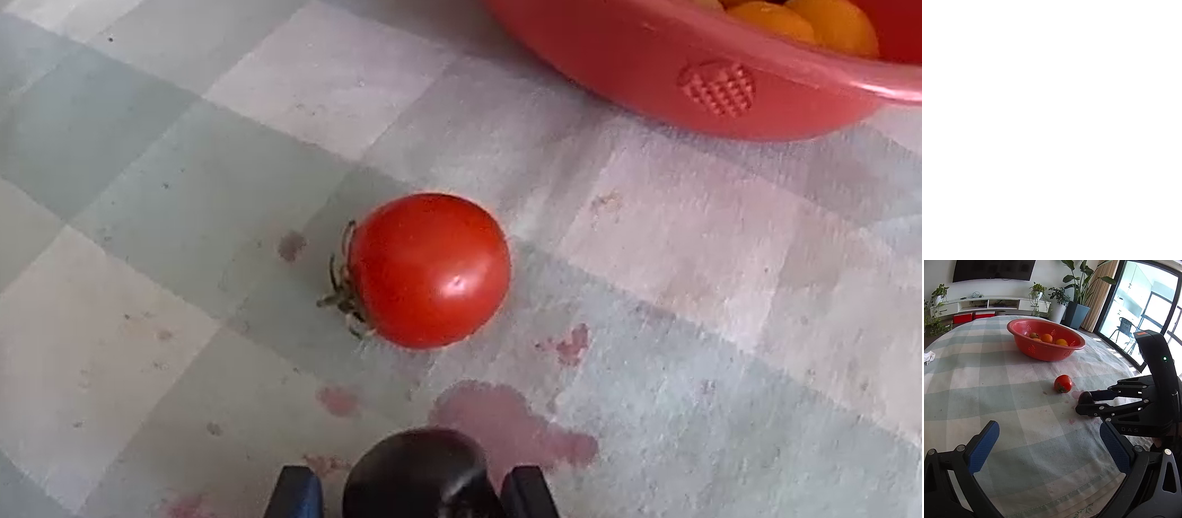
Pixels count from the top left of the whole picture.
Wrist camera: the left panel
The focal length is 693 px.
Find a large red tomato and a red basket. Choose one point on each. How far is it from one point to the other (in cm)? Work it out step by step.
Large red tomato: at (429, 269), depth ≈ 12.8 cm
Red basket: at (722, 94), depth ≈ 14.4 cm
Gap in the image plane ≈ 8.2 cm
Depth gap = 14.4 - 12.8 = 1.6 cm
Straight-line distance = sqrt(gap in the image plane^2 + depth gap^2) = sqrt(8.2^2 + 1.6^2) = 8.4 cm
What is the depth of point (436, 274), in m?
0.128
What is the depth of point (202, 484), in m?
0.132
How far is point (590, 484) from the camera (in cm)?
13.3
